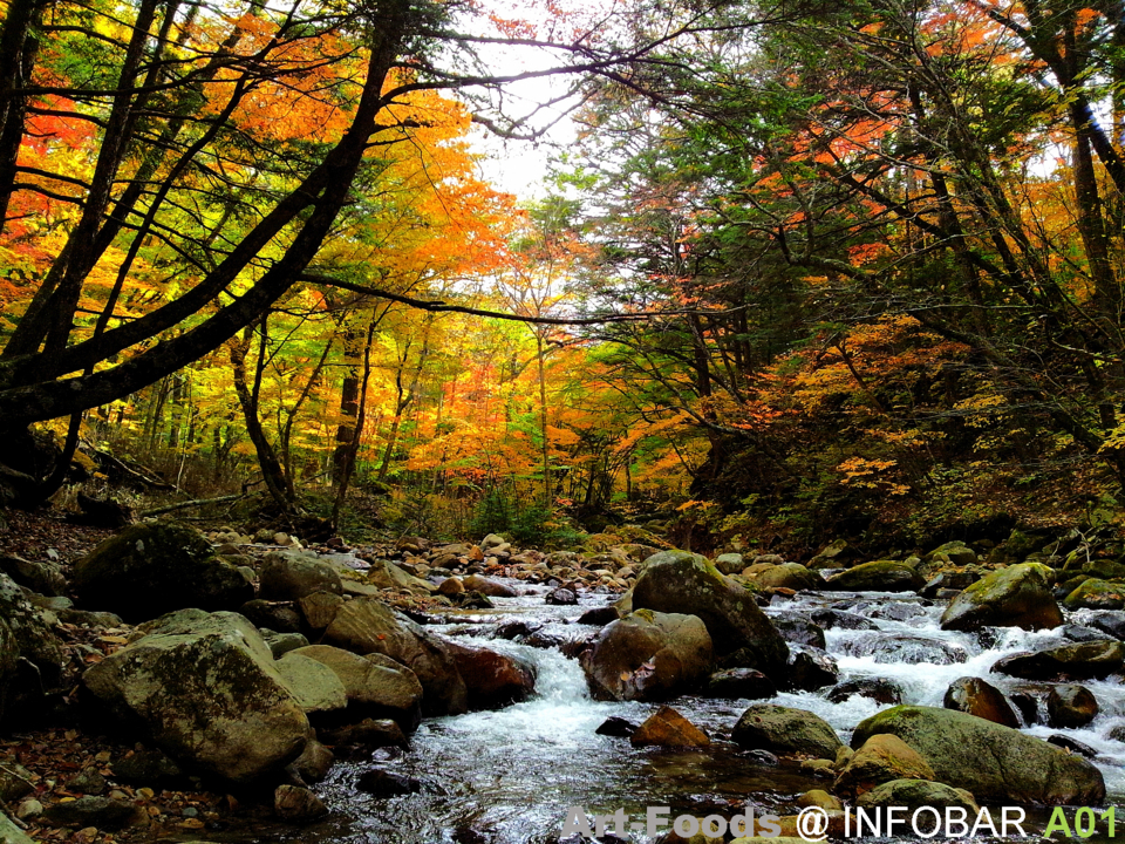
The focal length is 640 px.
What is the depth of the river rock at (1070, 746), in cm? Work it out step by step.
Endpoints: (1050, 735), (1096, 754)
Physical span ≈ 36.8 cm
Apparent span = √((1096 - 1050)² + (754 - 735)²) = 50 px
Distance from the camera = focal length · physical span / apparent span = 640 · 36.8 / 50 = 471.0 cm
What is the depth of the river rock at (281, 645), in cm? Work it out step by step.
Endpoints: (272, 654), (307, 638)
Physical span ≈ 30.0 cm
Apparent span = √((307 - 272)² + (654 - 638)²) = 38 px
Distance from the camera = focal length · physical span / apparent span = 640 · 30.0 / 38 = 505.3 cm
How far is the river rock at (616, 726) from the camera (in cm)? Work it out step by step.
Endpoints: (598, 725), (635, 730)
Physical span ≈ 30.2 cm
Apparent span = √((635 - 598)² + (730 - 725)²) = 37 px
Distance from the camera = focal length · physical span / apparent span = 640 · 30.2 / 37 = 522.4 cm
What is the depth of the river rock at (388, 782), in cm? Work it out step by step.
Endpoints: (361, 775), (418, 791)
Physical span ≈ 35.7 cm
Apparent span = √((418 - 361)² + (791 - 775)²) = 59 px
Distance from the camera = focal length · physical span / apparent span = 640 · 35.7 / 59 = 387.3 cm
